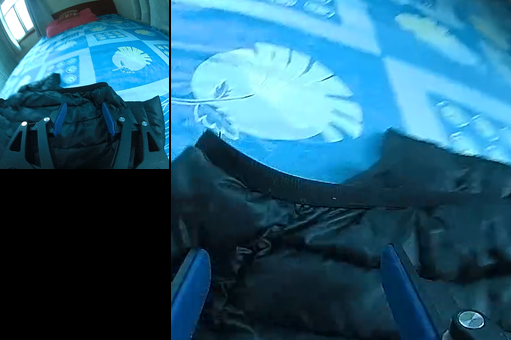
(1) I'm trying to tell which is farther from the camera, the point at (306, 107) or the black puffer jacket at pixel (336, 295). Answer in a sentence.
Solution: Of the point at (306, 107) and the black puffer jacket at pixel (336, 295), the one with the larger depth is the point at (306, 107).
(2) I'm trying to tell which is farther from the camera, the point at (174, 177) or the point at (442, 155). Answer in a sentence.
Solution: Of the point at (174, 177) and the point at (442, 155), the one with the larger depth is the point at (442, 155).
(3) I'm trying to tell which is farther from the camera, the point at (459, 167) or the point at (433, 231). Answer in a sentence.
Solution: Of the point at (459, 167) and the point at (433, 231), the one with the larger depth is the point at (459, 167).
